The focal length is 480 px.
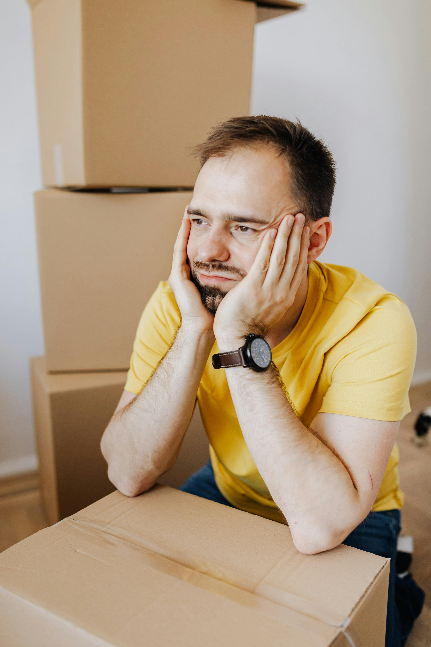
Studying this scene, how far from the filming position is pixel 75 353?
130 cm

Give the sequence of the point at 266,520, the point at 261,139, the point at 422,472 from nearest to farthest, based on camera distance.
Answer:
the point at 266,520 → the point at 261,139 → the point at 422,472

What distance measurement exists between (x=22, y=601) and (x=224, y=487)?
0.61 metres

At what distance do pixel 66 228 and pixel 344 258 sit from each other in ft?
5.02

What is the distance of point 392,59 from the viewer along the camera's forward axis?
7.38 ft

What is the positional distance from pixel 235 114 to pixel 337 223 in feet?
3.93

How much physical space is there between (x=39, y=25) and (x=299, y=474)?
1.22 m

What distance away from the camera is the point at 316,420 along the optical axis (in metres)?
0.81

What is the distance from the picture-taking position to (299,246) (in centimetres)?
84

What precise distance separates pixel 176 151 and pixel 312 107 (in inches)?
44.7

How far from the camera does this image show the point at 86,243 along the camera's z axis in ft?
3.97

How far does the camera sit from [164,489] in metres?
0.82

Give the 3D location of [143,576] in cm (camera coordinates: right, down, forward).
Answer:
(-9, 30, 57)

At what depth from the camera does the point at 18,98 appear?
1.53 m

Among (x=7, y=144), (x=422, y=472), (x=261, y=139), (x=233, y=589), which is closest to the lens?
(x=233, y=589)

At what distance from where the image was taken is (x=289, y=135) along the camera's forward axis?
86 centimetres

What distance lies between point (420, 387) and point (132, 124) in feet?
7.62

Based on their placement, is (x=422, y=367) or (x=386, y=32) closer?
(x=386, y=32)

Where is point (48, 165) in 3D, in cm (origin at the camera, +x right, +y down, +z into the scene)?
(-45, -42, 128)

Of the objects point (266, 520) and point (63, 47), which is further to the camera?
point (63, 47)

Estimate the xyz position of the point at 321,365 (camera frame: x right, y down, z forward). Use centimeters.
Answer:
(19, 8, 88)

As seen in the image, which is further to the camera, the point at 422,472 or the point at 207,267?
the point at 422,472

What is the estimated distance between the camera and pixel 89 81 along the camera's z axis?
3.45 ft
